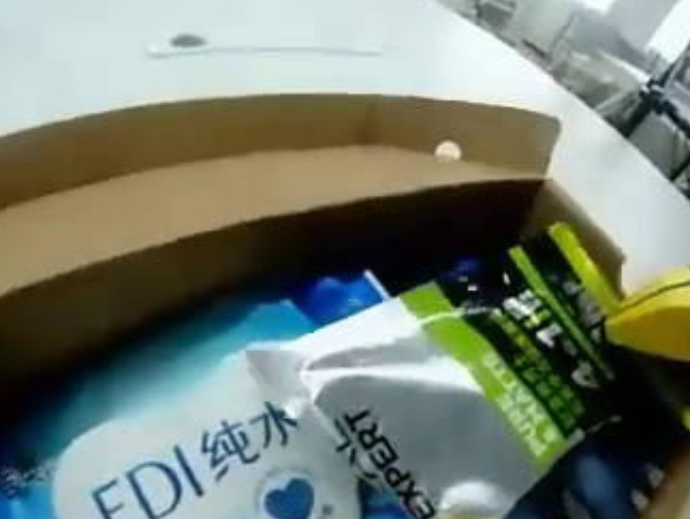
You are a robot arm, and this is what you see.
Question: Could you estimate how far the blue wet-wipe pack at (161, 505) is from the camera? A rough figure will do. Don't use digits.
Answer: eleven centimetres

Question: What's the depth to pixel (240, 468)? A rough figure will do. Don't use digits.
Answer: twelve centimetres

Question: Using depth, how far is the blue wet-wipe pack at (161, 505) from pixel (171, 310)? A rough figure will do. Don't use digits.
Answer: six centimetres

Question: More than 20 centimetres between the camera and pixel (590, 421)? (Y/N)
Answer: N

Question: Compute the depth difference, pixel (607, 154) minus pixel (272, 236). A rough figure will do. Don't use digits.
Answer: forty-four centimetres

Question: Find the distance between pixel (562, 455) and the camera. A rough figure will do. Don't use digits.
Answer: thirteen centimetres

